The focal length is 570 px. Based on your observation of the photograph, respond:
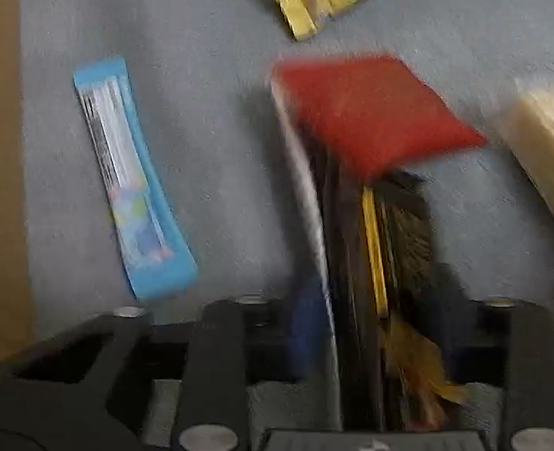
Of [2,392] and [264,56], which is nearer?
[2,392]

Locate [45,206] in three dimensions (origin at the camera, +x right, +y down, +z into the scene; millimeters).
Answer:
(-92, -5, 211)

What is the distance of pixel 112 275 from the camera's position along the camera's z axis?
19.9 cm

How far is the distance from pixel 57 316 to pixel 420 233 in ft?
0.42

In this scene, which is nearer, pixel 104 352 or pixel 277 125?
pixel 104 352

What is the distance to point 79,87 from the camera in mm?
234

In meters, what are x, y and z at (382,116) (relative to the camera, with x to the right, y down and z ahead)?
(0.033, -0.034, 0.175)

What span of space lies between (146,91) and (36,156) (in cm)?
5.5

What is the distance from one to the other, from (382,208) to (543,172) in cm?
7.9

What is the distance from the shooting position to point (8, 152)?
0.21 metres

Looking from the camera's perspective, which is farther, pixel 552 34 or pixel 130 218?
pixel 552 34

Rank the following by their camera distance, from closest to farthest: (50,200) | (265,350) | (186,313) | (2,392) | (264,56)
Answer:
(2,392) → (265,350) → (186,313) → (50,200) → (264,56)

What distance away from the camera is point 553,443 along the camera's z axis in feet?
0.19

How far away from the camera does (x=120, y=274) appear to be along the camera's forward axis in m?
0.20

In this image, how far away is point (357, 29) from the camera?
0.25m

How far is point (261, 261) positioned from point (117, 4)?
0.488 ft

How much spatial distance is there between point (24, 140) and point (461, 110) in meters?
0.19

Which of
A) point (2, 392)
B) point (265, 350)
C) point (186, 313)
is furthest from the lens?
point (186, 313)

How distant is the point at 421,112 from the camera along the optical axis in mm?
180

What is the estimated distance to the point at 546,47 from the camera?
0.25 m

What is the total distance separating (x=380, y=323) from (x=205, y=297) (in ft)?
0.24

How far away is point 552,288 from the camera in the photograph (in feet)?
0.63

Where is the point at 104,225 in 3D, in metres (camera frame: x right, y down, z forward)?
(-0.065, 0.001, 0.207)
